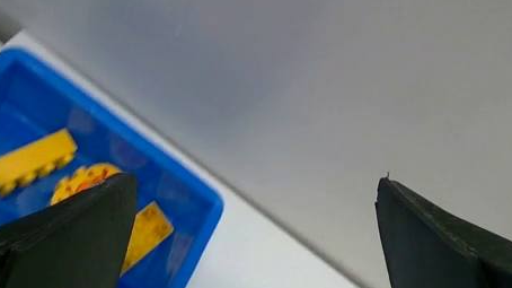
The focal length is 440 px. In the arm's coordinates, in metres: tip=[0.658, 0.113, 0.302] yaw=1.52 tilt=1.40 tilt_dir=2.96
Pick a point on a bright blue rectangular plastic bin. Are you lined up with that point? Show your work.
Bright blue rectangular plastic bin: pixel (17, 99)
Going straight down, the gripper lands at: (57, 283)
Gap right in the image ≈ -0.065 m
Gap up in the image ≈ 0.131 m
Image right, in the arm's axes = (cos(yaw), sin(yaw)) = (cos(1.52), sin(1.52)) = (0.051, 0.999)
Image up, in the arm's axes = (-sin(yaw), cos(yaw)) = (-0.999, 0.051)
Move = gap right × image right + gap up × image up = -0.065 × (0.051, 0.999) + 0.131 × (-0.999, 0.051) = (-0.134, -0.058) m
Target = tip + move = (0.658, 0.113) + (-0.134, -0.058) = (0.524, 0.055) m
Distance to move = √((-0.134)² + (-0.058)²) = 0.146 m
Lined up (within 0.02 m)? 0.146 ≥ 0.02, so no
